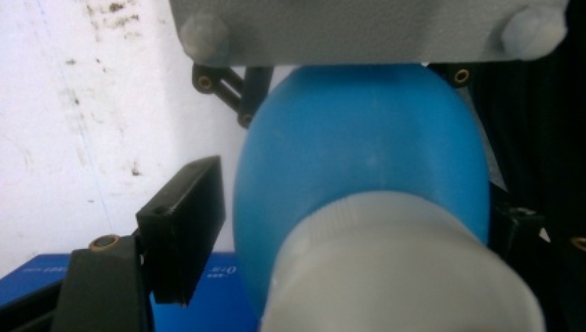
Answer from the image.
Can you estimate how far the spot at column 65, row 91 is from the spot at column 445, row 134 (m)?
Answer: About 0.296 meters, straight-line.
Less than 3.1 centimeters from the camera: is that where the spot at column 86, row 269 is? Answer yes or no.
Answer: no
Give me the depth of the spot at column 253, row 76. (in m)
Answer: 0.106 meters or so.
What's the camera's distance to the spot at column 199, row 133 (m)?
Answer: Its depth is about 0.256 meters.
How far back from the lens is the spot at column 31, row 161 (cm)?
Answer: About 27.3 centimeters from the camera.
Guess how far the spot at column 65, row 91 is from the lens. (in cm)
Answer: The spot at column 65, row 91 sits about 25.1 centimeters away.
